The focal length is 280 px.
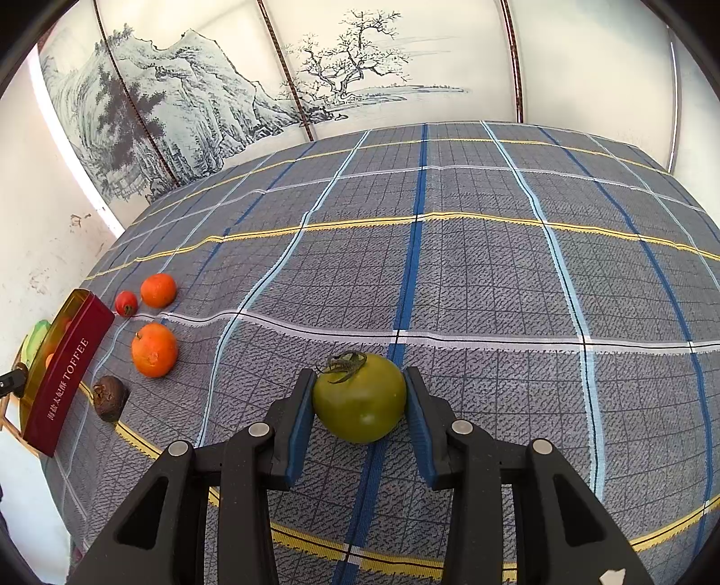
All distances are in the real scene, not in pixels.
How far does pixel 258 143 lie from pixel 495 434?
0.769 m

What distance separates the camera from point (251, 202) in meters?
0.333

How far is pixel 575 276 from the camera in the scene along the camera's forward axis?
137 millimetres

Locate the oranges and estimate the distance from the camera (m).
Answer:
[154,350], 0.155 m

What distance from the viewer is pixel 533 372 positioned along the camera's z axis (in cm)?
11.0

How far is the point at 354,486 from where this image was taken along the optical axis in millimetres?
100

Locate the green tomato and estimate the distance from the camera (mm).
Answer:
[360, 401], 96 mm

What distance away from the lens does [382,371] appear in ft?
0.339

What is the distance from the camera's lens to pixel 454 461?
0.221 ft

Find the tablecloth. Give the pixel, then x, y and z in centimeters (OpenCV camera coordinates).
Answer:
(473, 279), at (6.9, -1.5, 15.7)

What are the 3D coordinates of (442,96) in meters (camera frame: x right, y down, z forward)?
(0.175, -0.433, 0.434)

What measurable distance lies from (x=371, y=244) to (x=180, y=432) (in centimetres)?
18.6

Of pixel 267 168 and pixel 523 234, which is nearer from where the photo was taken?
pixel 523 234

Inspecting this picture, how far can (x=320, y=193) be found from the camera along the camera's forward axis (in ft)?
0.949

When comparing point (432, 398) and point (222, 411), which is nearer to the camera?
point (432, 398)

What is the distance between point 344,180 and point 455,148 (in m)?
0.153

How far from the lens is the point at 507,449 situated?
6.8cm

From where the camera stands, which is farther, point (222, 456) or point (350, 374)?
point (350, 374)

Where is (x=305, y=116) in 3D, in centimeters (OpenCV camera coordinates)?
(-12.7, -45.2, 54.4)

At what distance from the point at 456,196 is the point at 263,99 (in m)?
0.589
